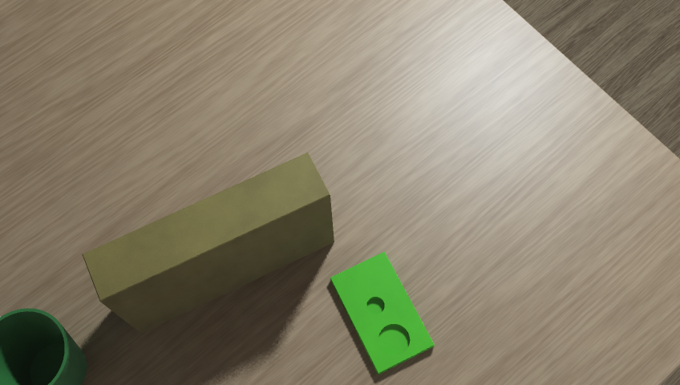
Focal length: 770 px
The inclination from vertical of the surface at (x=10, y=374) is 8°.
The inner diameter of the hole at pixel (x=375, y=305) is 18 millimetres.
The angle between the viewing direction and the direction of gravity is 22°.
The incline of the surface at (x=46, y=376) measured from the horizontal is 0°.
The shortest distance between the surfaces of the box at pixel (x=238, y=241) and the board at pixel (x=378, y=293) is 35 millimetres.
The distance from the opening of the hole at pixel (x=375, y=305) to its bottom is 7 millimetres.
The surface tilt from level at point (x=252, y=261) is 90°.
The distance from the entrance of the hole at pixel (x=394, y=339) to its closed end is 6 millimetres.
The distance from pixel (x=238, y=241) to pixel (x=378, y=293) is 175 millimetres.
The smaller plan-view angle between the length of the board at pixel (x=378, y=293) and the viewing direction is 23°.
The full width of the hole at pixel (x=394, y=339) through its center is 32 millimetres.
